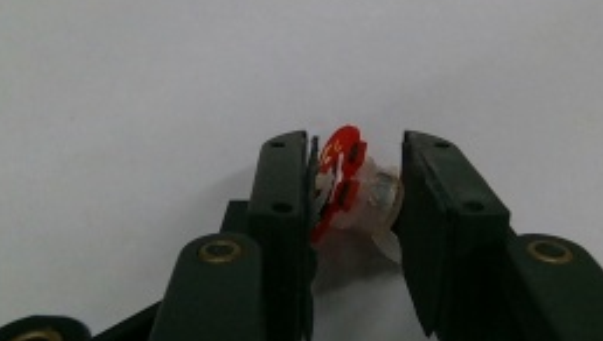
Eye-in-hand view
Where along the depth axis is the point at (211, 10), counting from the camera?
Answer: Roughly 142 mm
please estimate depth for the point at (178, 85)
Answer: Roughly 131 mm
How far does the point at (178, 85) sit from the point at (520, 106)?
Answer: Roughly 86 mm
